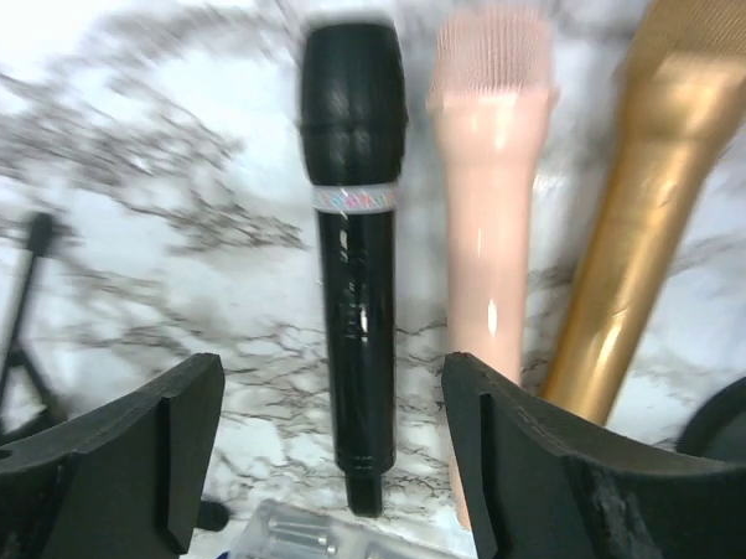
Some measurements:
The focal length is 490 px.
To separate the gold microphone near (684, 68) from the gripper, is it good advice to move the gold microphone near (684, 68) toward the camera image's right?

yes

Knock the black mic near (353, 112) into the gold microphone near (684, 68): which way does the gold microphone near (684, 68) go on camera, right or left?

right

Is it wrong to say the pale pink microphone near (491, 99) isn't to the left of the black mic near (353, 112)?

no

Would a gripper starting at the right edge of the image have more or less risk of hitting the pale pink microphone near (491, 99) than one at the left edge?

more

